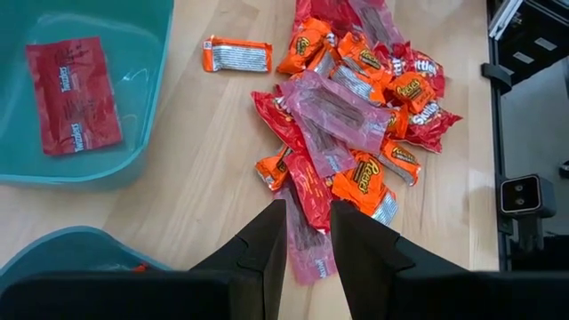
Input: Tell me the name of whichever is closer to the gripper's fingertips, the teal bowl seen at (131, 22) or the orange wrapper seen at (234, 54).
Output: orange wrapper
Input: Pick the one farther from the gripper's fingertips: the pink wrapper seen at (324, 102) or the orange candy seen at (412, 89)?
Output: orange candy
